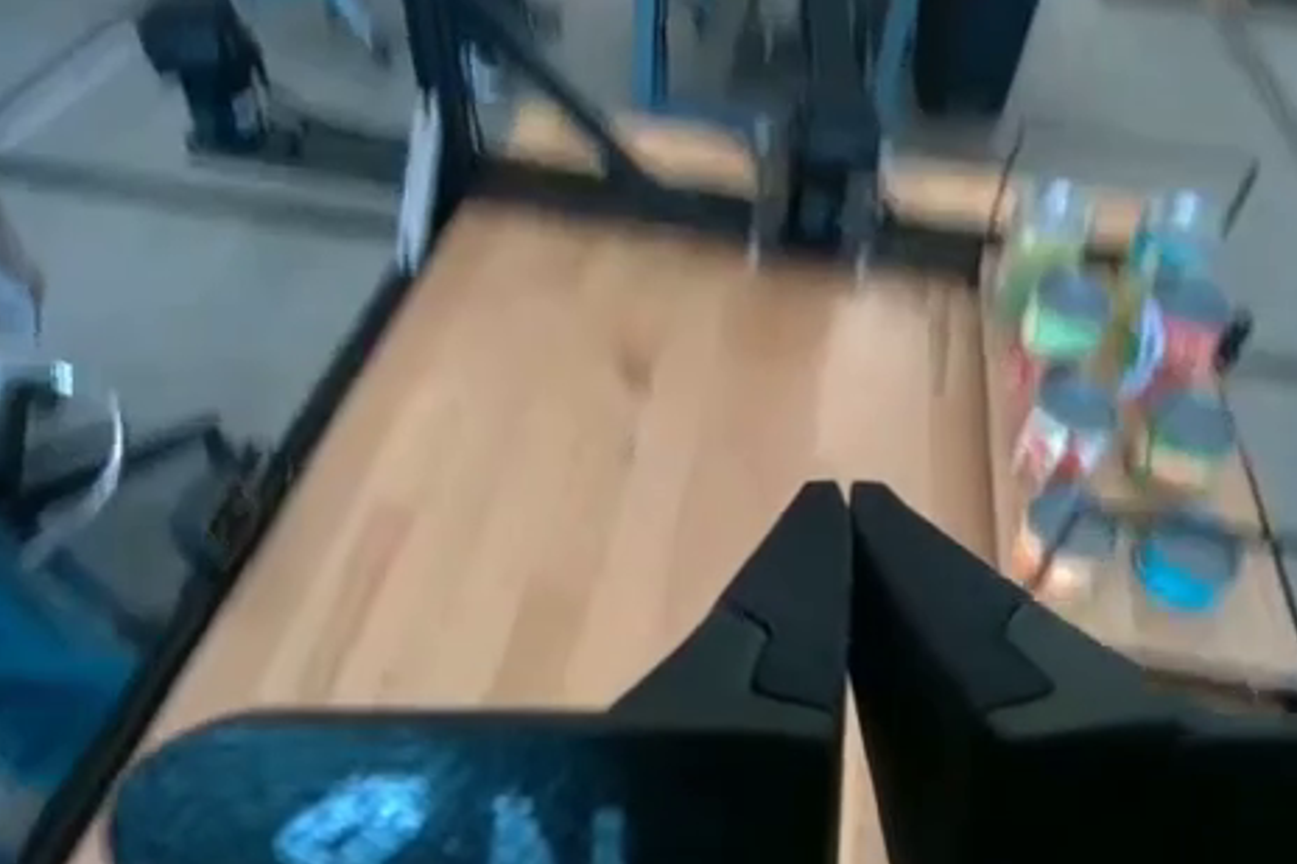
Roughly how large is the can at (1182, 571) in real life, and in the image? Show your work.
Real size ≈ 6.4 cm
Edges: (1169, 608), (1200, 522)
Size in pixels = √((1200 - 1169)² + (608 - 522)²) = 91 px
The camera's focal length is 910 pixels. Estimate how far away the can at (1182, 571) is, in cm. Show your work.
Distance from the camera = focal length · real size / size in pixels = 910 · 6.4 / 91 = 64.0 cm
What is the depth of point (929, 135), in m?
2.691
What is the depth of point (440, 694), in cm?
56.8
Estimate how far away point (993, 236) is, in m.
0.931
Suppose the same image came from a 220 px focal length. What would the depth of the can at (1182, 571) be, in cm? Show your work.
Distance from the camera = focal length · real size / size in pixels = 220 · 6.4 / 91 = 15.5 cm
